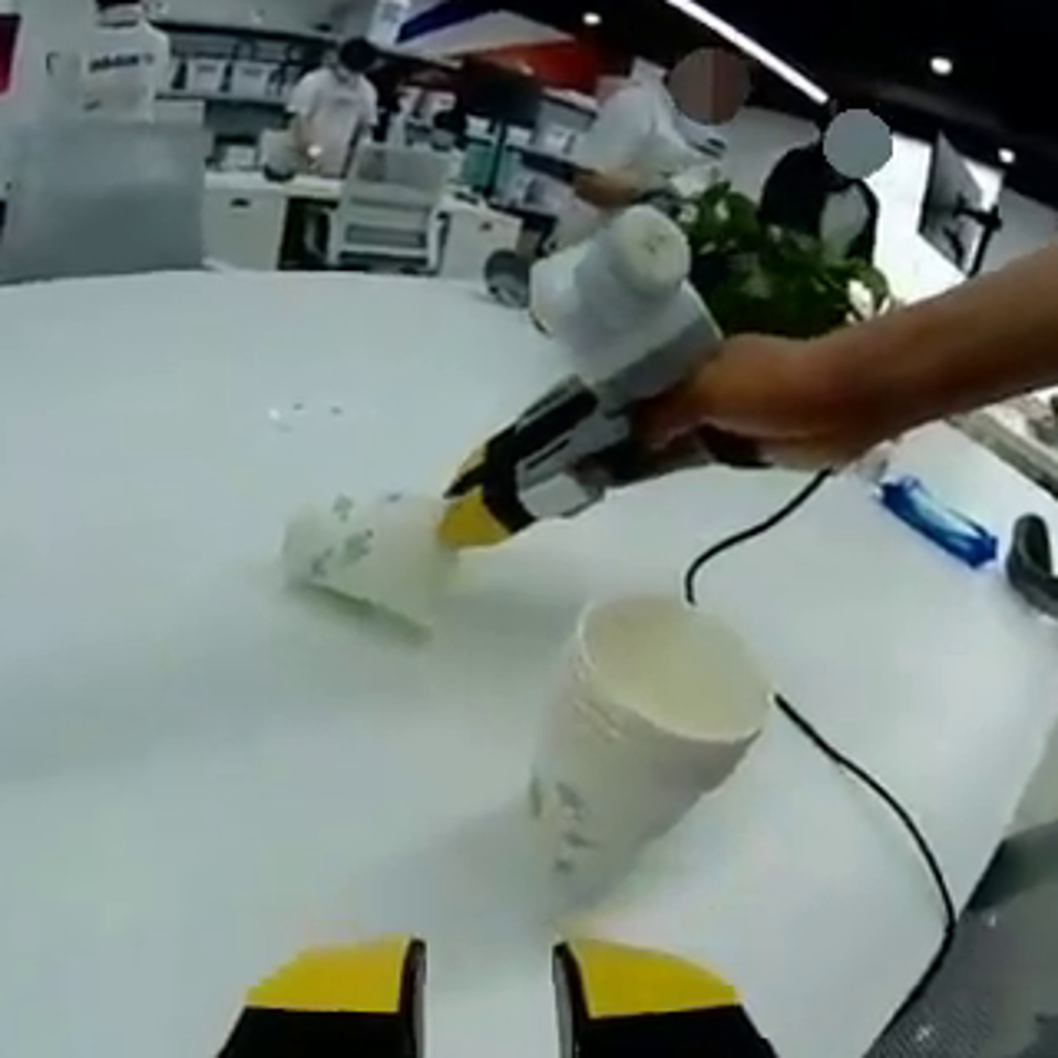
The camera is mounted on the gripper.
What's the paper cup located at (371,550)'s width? 5.9 centimeters
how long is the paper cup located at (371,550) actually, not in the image 8.8 centimeters
